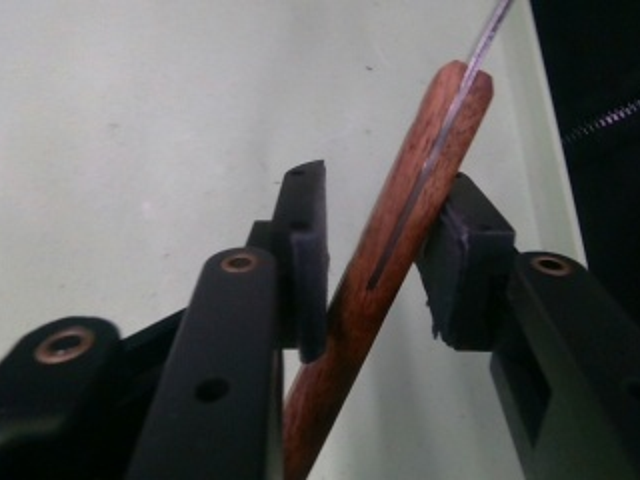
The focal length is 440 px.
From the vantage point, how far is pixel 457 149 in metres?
0.085

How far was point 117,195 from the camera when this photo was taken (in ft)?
0.578

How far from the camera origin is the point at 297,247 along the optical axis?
82 millimetres

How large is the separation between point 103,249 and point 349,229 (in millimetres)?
95

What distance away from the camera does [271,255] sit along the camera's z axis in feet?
0.275

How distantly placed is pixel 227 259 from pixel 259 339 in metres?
0.024

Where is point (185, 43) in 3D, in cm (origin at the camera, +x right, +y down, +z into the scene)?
(-5.9, -8.6, 19.2)

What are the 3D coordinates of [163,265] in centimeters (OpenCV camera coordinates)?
(-6.0, 1.0, 16.9)

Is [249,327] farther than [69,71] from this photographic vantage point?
No

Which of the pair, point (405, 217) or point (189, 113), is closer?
point (405, 217)

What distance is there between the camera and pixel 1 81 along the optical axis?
190 millimetres

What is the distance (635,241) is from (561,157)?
1.79 inches

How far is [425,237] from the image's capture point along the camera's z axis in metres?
0.090

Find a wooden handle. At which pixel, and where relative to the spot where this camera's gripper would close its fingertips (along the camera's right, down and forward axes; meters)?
(403, 245), offset (0.007, 0.006, -0.020)

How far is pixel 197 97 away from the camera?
0.185 m

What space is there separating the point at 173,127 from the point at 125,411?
140 mm

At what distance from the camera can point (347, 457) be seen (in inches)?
5.88

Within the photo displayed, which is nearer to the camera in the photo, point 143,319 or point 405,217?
point 405,217
